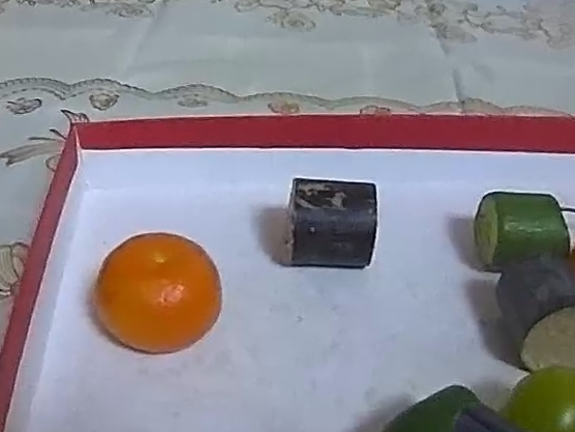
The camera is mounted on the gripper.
Listing the green cylinder at (520, 229) and the dark cut cane cylinder at (330, 221) by position from left to right, someone accidentally reversed the order. Which ended up first, the dark cut cane cylinder at (330, 221) or the green cylinder at (520, 229)?
(1) the green cylinder
(2) the dark cut cane cylinder
Answer: 1
To check whether a tray fits between them, you run a ruler from the dark cut cane cylinder at (330, 221) toward the green cylinder at (520, 229). Which way in the picture does it point, left or right?
(1) left
(2) right
Answer: 2
